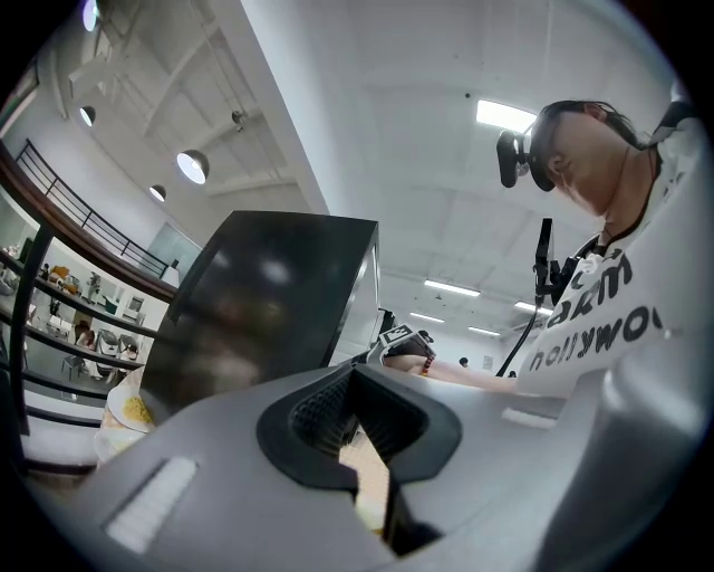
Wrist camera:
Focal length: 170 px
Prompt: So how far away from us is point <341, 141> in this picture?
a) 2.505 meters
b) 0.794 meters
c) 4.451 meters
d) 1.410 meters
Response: d) 1.410 meters

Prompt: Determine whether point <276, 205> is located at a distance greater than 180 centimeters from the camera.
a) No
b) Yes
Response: b) Yes

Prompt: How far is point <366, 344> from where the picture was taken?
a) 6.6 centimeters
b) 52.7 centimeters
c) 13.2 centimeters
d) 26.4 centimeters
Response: b) 52.7 centimeters

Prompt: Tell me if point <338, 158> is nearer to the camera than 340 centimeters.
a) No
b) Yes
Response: b) Yes

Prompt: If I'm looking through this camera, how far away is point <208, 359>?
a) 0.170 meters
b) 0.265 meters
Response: a) 0.170 meters

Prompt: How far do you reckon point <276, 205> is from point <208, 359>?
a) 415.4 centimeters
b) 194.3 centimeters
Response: a) 415.4 centimeters

